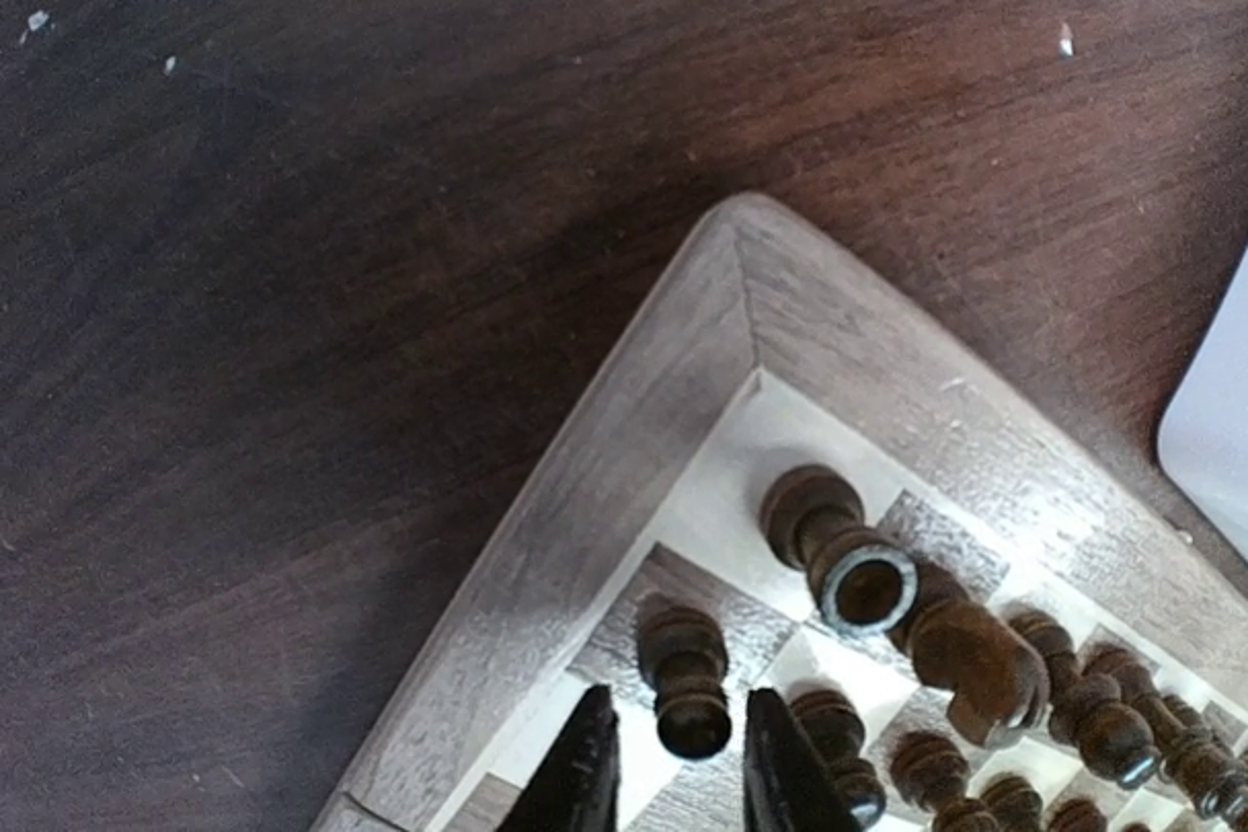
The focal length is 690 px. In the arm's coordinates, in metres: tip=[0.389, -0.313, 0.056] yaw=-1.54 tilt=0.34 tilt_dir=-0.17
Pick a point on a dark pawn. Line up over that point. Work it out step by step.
Dark pawn: pixel (682, 648)
Going straight down, the gripper lands at: (683, 719)
Offset right in the image ≈ 0.000 m
Offset up in the image ≈ 0.008 m
Image right, in the arm's axes = (cos(yaw), sin(yaw)) = (cos(-1.54), sin(-1.54)) = (0.031, -1.000)
Image up, in the arm's axes = (-sin(yaw), cos(yaw)) = (1.000, 0.031)
Move = offset right × image right + offset up × image up = 0.000 × (0.031, -1.000) + 0.008 × (1.000, 0.031) = (0.008, 0.000) m
New position = tip + move = (0.389, -0.313) + (0.008, 0.000) = (0.397, -0.313) m
Length of the move = √(0.008² + 0.000²) = 0.008 m
Lined up to begin with (within 0.02 m)? 0.008 < 0.02, so yes
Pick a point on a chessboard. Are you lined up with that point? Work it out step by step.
Chessboard: pixel (772, 358)
Going straight down, the gripper lands at: (683, 719)
Offset right in the image ≈ 0.016 m
Offset up in the image ≈ 0.052 m
Image right, in the arm's axes = (cos(yaw), sin(yaw)) = (cos(-1.54), sin(-1.54)) = (0.031, -1.000)
Image up, in the arm's axes = (-sin(yaw), cos(yaw)) = (1.000, 0.031)
Move = offset right × image right + offset up × image up = 0.016 × (0.031, -1.000) + 0.052 × (1.000, 0.031) = (0.052, -0.014) m
New position = tip + move = (0.389, -0.313) + (0.052, -0.014) = (0.441, -0.327) m
Length of the move = √(0.052² + (-0.014)²) = 0.054 m
Lined up (within 0.02 m)? 0.054 ≥ 0.02, so no
